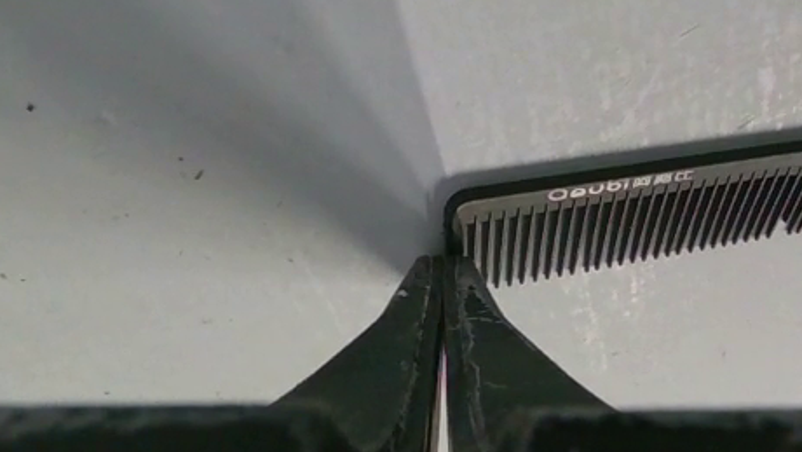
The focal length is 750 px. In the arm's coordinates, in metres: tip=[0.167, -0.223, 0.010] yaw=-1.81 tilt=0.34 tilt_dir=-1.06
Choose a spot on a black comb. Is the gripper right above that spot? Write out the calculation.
Black comb: at (544, 227)
Where the gripper would land: (438, 262)
Error right in the image ≈ 0.022 m
Error up in the image ≈ 0.005 m
Image right, in the arm's axes = (cos(yaw), sin(yaw)) = (cos(-1.81), sin(-1.81)) = (-0.237, -0.972)
Image up, in the arm's axes = (-sin(yaw), cos(yaw)) = (0.972, -0.237)
Move = error right * image right + error up * image up = 0.022 * (-0.237, -0.972) + 0.005 * (0.972, -0.237) = (0.000, -0.023) m
Target = tip + move = (0.167, -0.223) + (0.000, -0.023) = (0.167, -0.246) m
Distance to move = sqrt(0.000^2 + (-0.023)^2) = 0.023 m
Lined up (within 0.02 m)? 0.023 >= 0.02, so no
